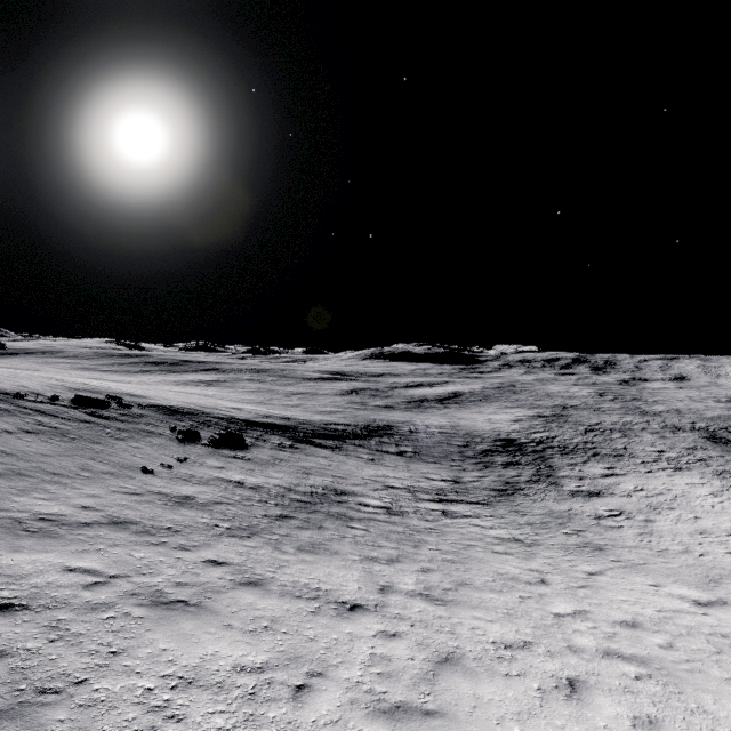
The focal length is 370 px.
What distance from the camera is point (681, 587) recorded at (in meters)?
12.3

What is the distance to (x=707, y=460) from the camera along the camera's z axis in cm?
3294

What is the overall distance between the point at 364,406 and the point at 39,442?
139ft

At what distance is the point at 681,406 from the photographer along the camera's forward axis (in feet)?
195

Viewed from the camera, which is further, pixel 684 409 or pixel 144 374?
pixel 144 374

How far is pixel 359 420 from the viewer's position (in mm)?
42188

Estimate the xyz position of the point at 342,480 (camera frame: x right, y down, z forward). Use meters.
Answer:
(-1.35, 6.64, 21.14)

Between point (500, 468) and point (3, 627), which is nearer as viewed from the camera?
point (3, 627)

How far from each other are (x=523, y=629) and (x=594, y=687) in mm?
1824

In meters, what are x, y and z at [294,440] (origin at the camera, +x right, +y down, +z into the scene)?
(-5.57, 5.84, 28.53)

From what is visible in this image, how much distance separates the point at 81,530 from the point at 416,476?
19.8 m

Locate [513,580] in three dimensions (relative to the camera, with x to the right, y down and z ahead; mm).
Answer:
(4524, 6586, 11180)

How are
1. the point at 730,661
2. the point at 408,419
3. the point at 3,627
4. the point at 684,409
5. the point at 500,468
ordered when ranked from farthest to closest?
the point at 684,409 > the point at 408,419 > the point at 500,468 > the point at 730,661 > the point at 3,627

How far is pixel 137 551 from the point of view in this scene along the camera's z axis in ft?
26.3

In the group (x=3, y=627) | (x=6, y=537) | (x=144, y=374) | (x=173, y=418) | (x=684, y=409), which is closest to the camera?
(x=3, y=627)

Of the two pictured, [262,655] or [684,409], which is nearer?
[262,655]

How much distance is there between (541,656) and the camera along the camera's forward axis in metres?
7.15

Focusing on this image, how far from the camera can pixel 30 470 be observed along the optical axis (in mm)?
11242

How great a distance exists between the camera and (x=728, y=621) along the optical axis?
32.5 ft

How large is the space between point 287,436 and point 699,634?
24830 millimetres

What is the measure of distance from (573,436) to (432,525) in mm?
32242

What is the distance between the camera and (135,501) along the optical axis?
11.0 metres

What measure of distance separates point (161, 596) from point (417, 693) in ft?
15.2
